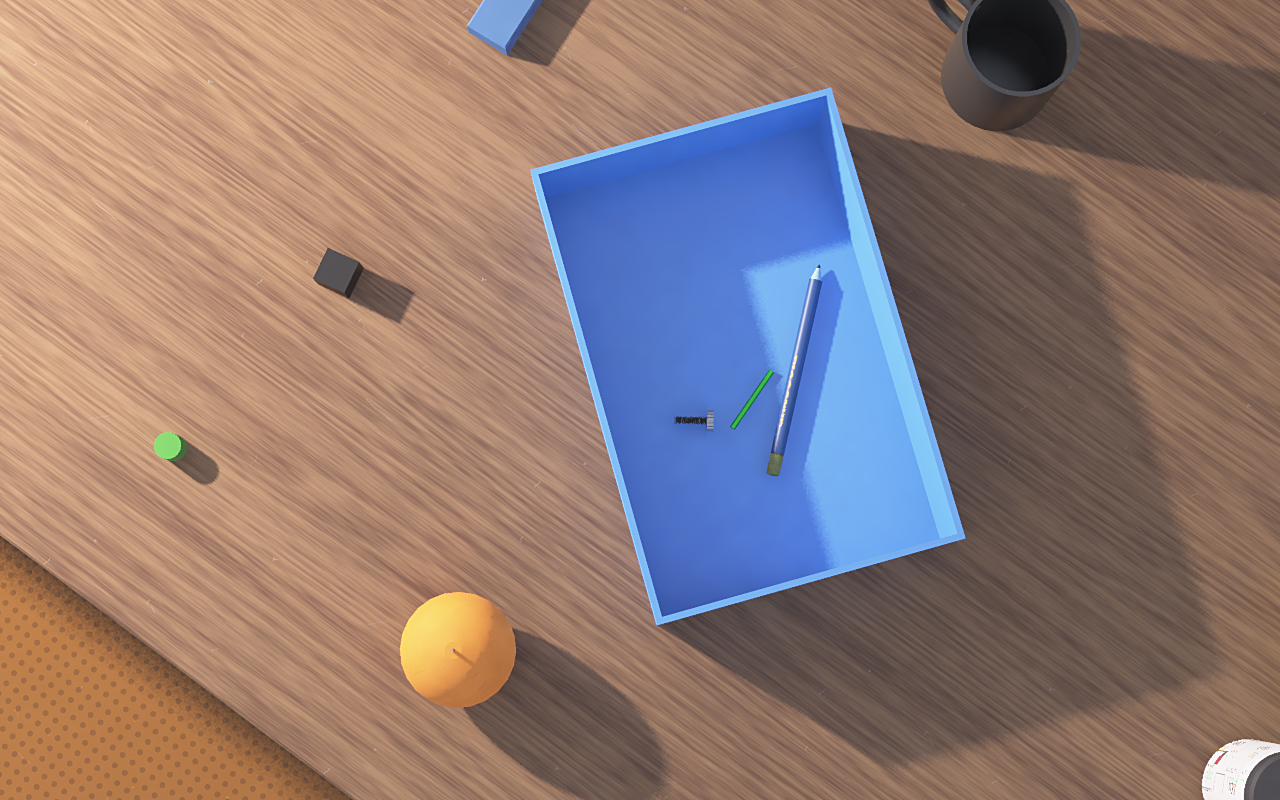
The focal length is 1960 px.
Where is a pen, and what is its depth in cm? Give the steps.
Location: (795, 374)
Opposite edges: (772, 475), (819, 264)
Apparent size = sqrt((819 - 772)^2 + (475 - 264)^2) = 216 px
True size ≈ 14.5 cm
Distance from the camera = focal length * true size / apparent size = 1960 * 14.5 / 216 = 131.6 cm
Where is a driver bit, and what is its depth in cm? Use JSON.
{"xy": [752, 399], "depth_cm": 130.4}
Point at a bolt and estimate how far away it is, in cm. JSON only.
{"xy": [698, 420], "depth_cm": 129.6}
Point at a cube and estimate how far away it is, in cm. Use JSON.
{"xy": [338, 273], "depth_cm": 129.7}
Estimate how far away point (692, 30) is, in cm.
133.9
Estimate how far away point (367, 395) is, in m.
1.31
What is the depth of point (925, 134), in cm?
133.1
